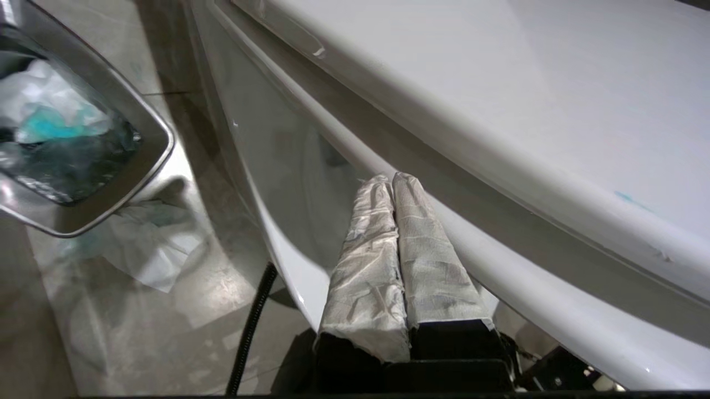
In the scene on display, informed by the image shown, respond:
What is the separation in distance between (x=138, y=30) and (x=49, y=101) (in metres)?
0.260

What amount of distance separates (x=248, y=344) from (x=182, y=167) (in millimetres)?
376

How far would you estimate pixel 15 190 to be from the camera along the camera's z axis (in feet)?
1.189

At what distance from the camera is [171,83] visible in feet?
2.160

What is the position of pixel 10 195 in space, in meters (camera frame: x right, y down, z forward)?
(-0.347, -0.011, 0.359)

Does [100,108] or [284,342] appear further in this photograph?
[284,342]

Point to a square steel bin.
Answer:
(138, 166)

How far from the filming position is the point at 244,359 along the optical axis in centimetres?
73.2

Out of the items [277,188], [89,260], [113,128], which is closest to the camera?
[277,188]

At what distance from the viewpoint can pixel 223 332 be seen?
2.425 feet

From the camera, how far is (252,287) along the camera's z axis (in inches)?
29.90

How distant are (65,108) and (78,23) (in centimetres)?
26.3

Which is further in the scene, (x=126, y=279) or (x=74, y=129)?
(x=126, y=279)

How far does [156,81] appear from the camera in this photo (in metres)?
0.648

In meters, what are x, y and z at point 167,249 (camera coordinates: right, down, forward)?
(-0.357, 0.081, 0.681)

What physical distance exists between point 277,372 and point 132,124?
0.601 m

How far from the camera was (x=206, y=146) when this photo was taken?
0.696 m

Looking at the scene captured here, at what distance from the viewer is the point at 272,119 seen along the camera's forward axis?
1.132 feet
